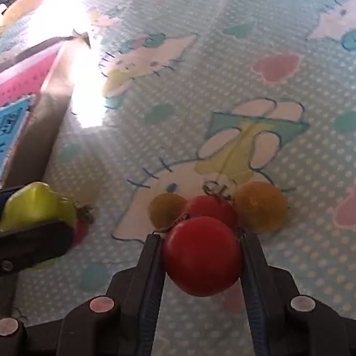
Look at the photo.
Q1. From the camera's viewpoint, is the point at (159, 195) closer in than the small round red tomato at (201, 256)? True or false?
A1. False

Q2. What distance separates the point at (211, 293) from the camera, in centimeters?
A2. 10.5 centimeters

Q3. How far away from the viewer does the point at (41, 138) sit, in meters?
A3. 0.261 meters

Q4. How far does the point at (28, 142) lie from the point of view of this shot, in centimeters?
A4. 24.6 centimeters

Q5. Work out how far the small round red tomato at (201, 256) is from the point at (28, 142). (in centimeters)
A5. 20.2 centimeters

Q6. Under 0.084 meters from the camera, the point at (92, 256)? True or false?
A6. False

